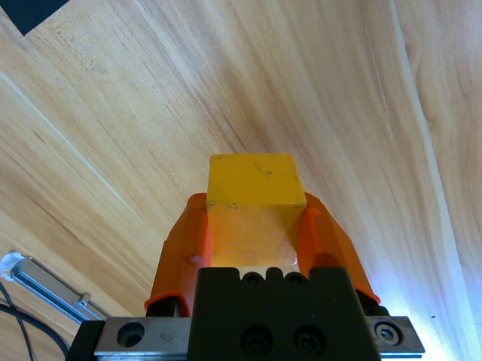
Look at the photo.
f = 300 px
The true width of the yellow cube is 3.9 cm.
